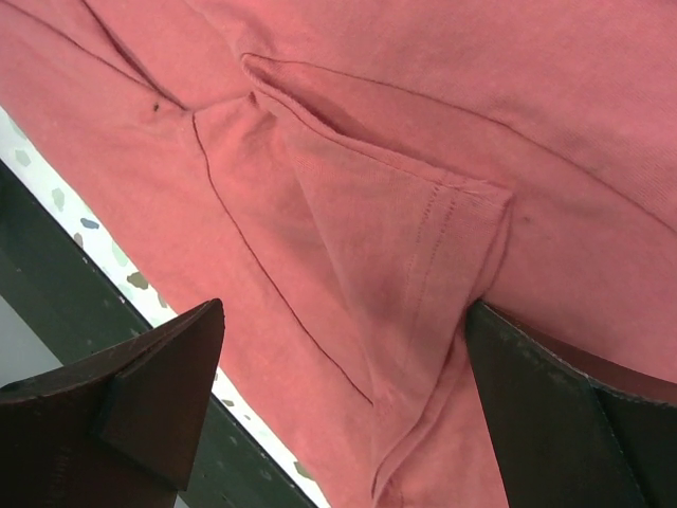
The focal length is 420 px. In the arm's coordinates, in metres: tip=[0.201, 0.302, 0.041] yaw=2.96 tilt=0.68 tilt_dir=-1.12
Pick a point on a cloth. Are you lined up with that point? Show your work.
Cloth: pixel (349, 169)
Where the gripper would land if it went straight down: (360, 294)
Gap right in the picture ≈ -0.005 m
Gap up in the picture ≈ 0.048 m
Picture right, in the arm's axes = (cos(yaw), sin(yaw)) = (cos(2.96), sin(2.96)) = (-0.984, 0.181)
Picture up, in the arm's axes = (-sin(yaw), cos(yaw)) = (-0.181, -0.984)
Move = gap right * picture right + gap up * picture up = -0.005 * (-0.984, 0.181) + 0.048 * (-0.181, -0.984) = (-0.004, -0.048) m
Target = tip + move = (0.201, 0.302) + (-0.004, -0.048) = (0.197, 0.254) m
Distance to move = sqrt((-0.004)^2 + (-0.048)^2) = 0.048 m
Lined up (within 0.02 m)? 0.048 >= 0.02, so no
